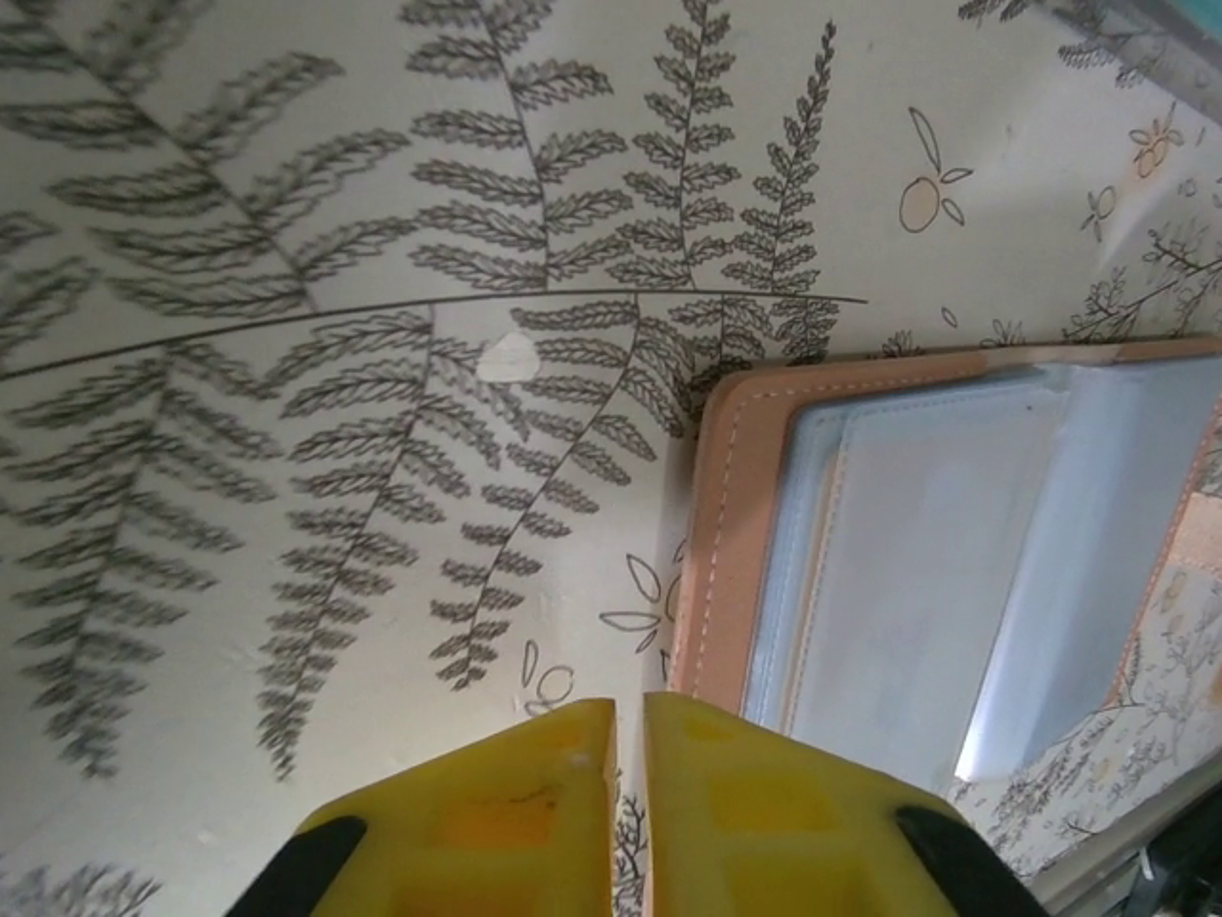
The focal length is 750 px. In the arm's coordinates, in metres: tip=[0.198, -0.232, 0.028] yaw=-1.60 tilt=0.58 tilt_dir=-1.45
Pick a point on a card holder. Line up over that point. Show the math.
Card holder: at (948, 545)
Going straight down, the gripper lands at: (574, 673)
Gap right in the image ≈ 0.066 m
Gap up in the image ≈ 0.007 m
Image right, in the arm's axes = (cos(yaw), sin(yaw)) = (cos(-1.60), sin(-1.60)) = (-0.029, -1.000)
Image up, in the arm's axes = (-sin(yaw), cos(yaw)) = (1.000, -0.029)
Move = gap right × image right + gap up × image up = 0.066 × (-0.029, -1.000) + 0.007 × (1.000, -0.029) = (0.005, -0.066) m
Target = tip + move = (0.198, -0.232) + (0.005, -0.066) = (0.203, -0.298) m
Distance to move = √(0.005² + (-0.066)²) = 0.066 m
Lined up before the move (within 0.02 m)? 0.066 ≥ 0.02, so no
